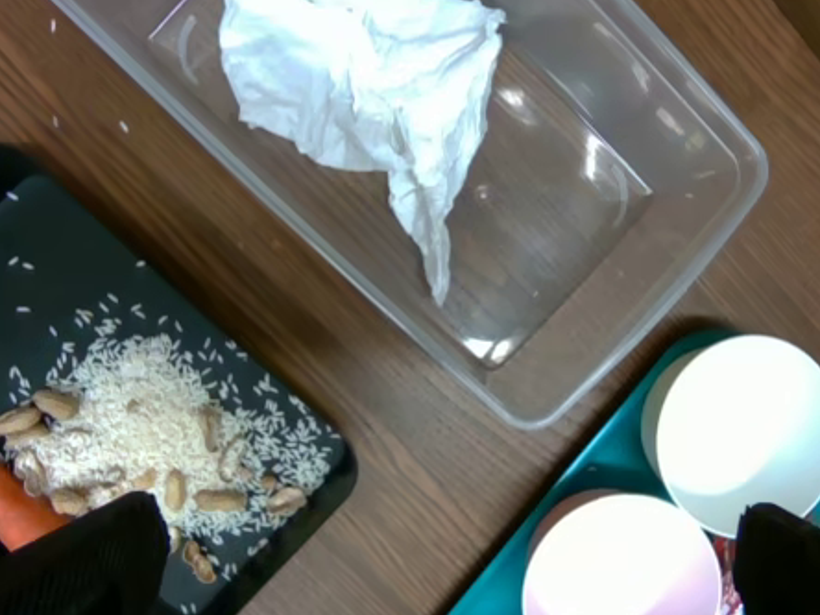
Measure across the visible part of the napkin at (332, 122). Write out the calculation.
Real span ≈ 14.5 cm
Edges: (234, 99), (475, 156)
Span in pixels = √((475 - 234)² + (156 - 99)²) = 248 px
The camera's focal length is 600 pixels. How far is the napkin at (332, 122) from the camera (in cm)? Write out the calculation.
Distance = focal length × real span / span in pixels = 600 × 14.5 / 248 = 35.1 cm
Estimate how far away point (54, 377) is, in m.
0.349
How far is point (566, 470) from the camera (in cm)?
37.7
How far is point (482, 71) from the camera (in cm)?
35.0
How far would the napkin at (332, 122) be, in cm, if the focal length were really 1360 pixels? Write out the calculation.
Distance = focal length × real span / span in pixels = 1360 × 14.5 / 248 = 79.5 cm
